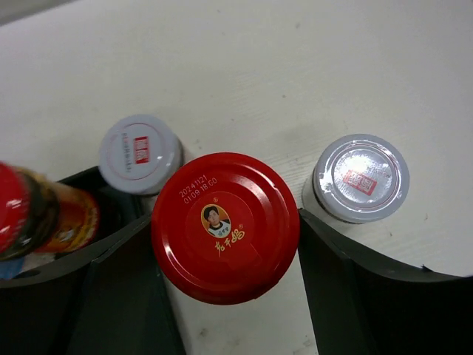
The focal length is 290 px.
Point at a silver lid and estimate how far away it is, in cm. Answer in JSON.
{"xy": [360, 177], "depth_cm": 19.6}
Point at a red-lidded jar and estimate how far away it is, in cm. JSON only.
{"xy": [225, 222], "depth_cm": 12.1}
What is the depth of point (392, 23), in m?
0.322
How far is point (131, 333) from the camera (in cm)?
10.8
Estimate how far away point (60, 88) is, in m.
0.352
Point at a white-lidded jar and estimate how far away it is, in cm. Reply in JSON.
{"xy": [140, 149], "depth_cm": 21.9}
